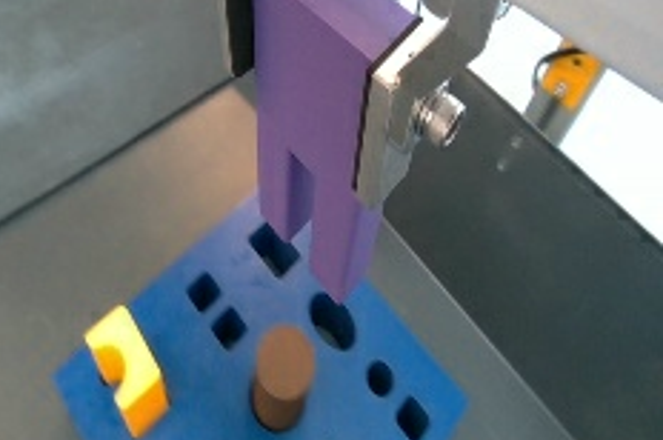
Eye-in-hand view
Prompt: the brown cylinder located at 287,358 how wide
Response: 3.8cm, roughly.

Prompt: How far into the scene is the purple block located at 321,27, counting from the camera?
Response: I'd say 12.3cm.

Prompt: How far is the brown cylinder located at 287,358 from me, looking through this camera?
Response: About 30.2cm from the camera.

